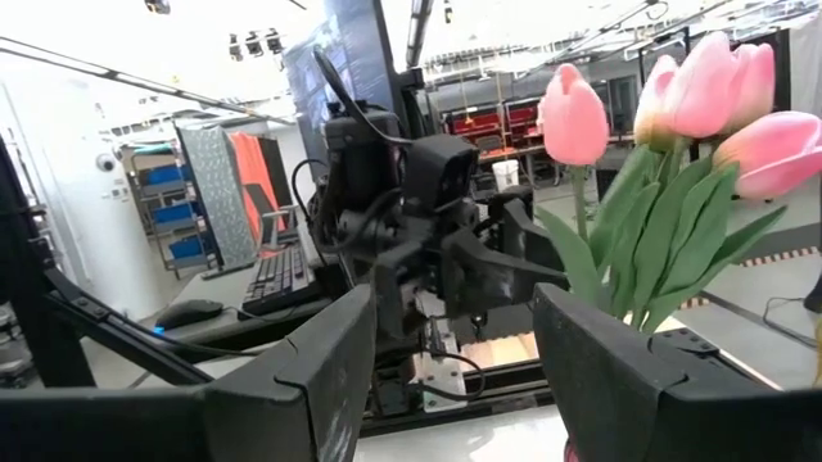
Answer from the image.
Lining up the fingers on the pink tulip at [707, 82] means moving them 13.8 cm to the right and 5.4 cm up.
To face the flower at [775, 148] head-on, the hand should translate 16.0 cm to the right and 2.5 cm up.
Seen from the wrist camera, the leaf at [569, 244] is offset from the fingertips by 7.4 cm to the right.
Counting only the direction the gripper points, the leaf at [569, 244] is ahead of the jaw tips by 11.7 cm.
